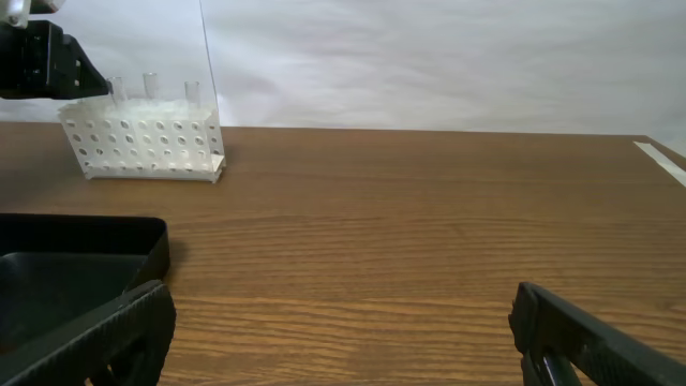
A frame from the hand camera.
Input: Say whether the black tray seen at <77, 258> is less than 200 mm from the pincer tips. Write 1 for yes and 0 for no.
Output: 0
